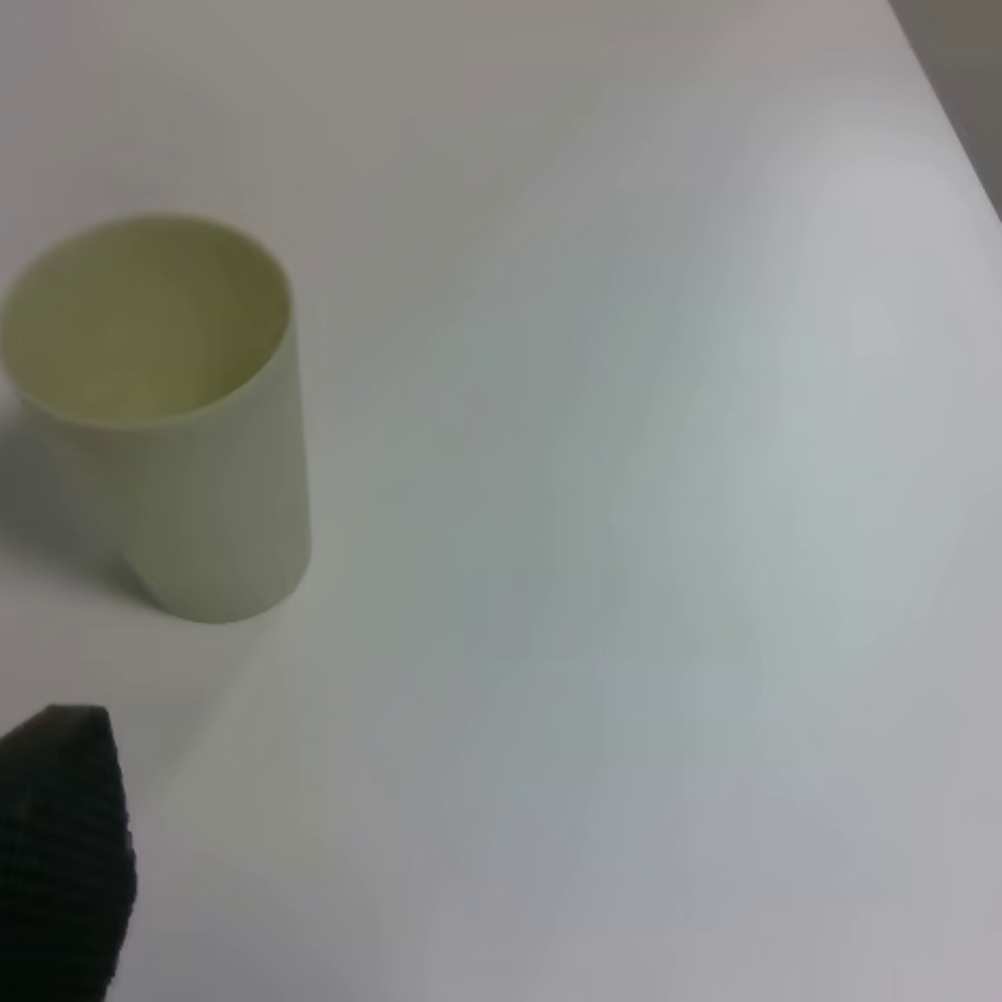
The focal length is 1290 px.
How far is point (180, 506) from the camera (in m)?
0.324
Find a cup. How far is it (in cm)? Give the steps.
Location: (143, 340)
Endpoints: (92, 230), (295, 586)
Size in pixels = √((295 − 92)² + (586 − 230)²) = 410 px
Physical size ≈ 11.9 cm
Depth = focal length × physical size / size in pixels = 1290 × 11.9 / 410 = 37.4 cm
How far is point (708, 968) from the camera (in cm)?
33.9
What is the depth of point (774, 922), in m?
0.348
